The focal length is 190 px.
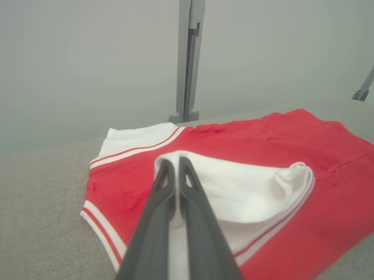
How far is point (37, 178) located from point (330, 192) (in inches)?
13.25

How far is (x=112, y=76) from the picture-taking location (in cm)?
50.7

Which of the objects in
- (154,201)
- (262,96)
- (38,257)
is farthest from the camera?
(262,96)

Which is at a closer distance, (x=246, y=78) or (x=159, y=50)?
(x=159, y=50)

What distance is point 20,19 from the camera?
1.226 ft

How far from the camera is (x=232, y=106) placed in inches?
29.00

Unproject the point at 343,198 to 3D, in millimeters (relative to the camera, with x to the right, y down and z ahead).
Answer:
(169, 63, 202)

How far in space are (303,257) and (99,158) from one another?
0.24 m

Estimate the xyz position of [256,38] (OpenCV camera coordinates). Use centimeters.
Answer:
(21.9, -32.6, 62.2)

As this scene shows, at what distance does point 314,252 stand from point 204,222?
0.15m

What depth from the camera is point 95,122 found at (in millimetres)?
551

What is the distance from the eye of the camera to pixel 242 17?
22.50 inches

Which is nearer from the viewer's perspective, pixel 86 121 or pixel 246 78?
pixel 86 121

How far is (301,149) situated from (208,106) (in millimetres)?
453

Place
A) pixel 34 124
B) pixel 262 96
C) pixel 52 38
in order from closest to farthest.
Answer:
pixel 52 38 → pixel 34 124 → pixel 262 96

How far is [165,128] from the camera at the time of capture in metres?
0.32

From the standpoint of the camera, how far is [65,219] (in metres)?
0.17

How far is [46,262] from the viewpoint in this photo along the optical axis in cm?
14.1

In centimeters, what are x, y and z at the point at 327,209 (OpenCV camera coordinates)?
(14.2, 7.0, 18.9)

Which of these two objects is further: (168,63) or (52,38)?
(168,63)

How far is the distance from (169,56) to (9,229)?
20.08 inches

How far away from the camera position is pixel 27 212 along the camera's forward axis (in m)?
0.18

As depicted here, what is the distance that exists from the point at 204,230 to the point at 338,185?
22.8 cm
